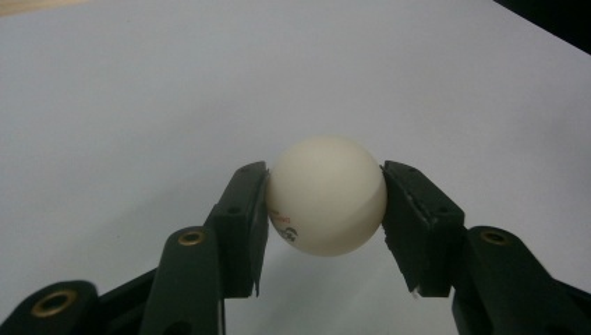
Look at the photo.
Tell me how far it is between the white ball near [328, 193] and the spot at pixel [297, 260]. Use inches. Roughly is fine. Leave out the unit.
4
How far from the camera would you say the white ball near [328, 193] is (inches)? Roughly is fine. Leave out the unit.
3
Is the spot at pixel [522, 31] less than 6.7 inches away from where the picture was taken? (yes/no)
no
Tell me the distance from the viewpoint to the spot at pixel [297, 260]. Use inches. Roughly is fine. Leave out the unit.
6
